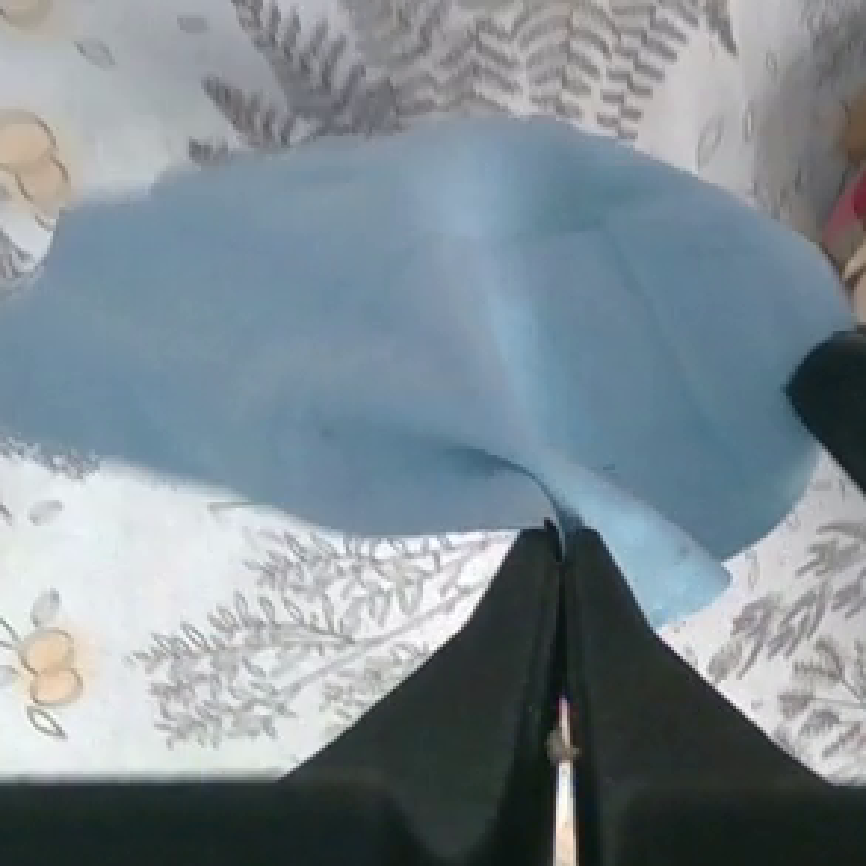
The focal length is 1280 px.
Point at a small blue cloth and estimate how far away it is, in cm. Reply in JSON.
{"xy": [453, 326], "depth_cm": 15.1}
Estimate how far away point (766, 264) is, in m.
0.180
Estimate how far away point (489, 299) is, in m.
0.153
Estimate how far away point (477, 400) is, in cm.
14.7
